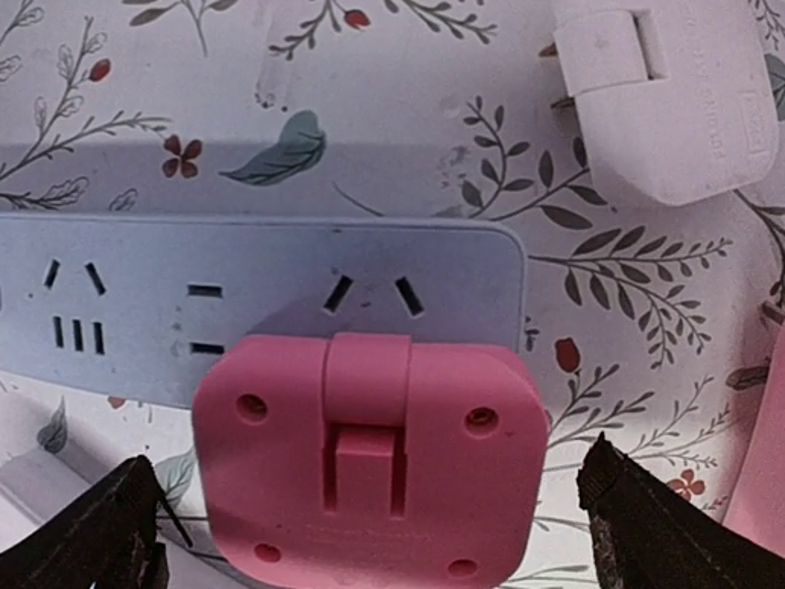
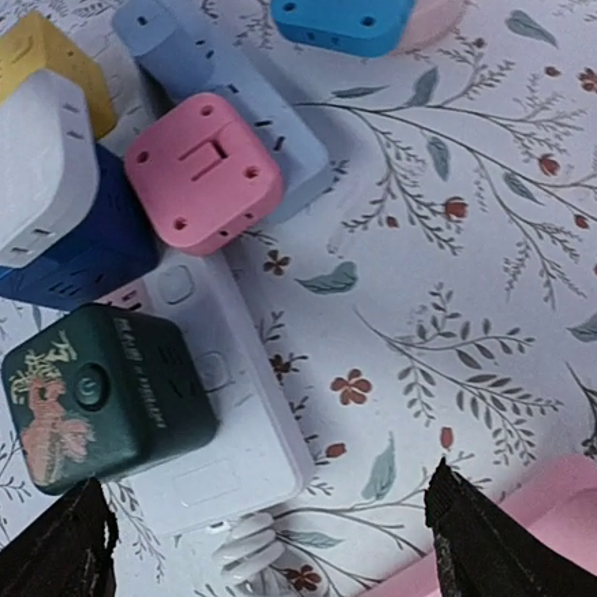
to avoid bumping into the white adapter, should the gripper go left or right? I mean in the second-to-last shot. left
